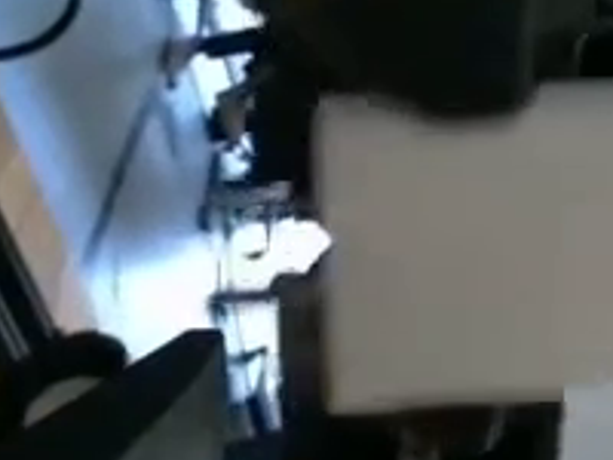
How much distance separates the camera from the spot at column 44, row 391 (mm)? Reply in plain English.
It's 533 millimeters away.
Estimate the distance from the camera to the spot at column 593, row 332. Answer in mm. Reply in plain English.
The spot at column 593, row 332 sits about 133 millimeters away.
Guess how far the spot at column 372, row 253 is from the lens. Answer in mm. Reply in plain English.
Depth: 142 millimeters.
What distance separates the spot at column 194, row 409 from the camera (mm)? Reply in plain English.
Maybe 94 millimeters.
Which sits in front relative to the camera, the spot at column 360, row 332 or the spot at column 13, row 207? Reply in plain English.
The closer one is the spot at column 360, row 332.
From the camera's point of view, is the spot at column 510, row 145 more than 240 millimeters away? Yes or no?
No.
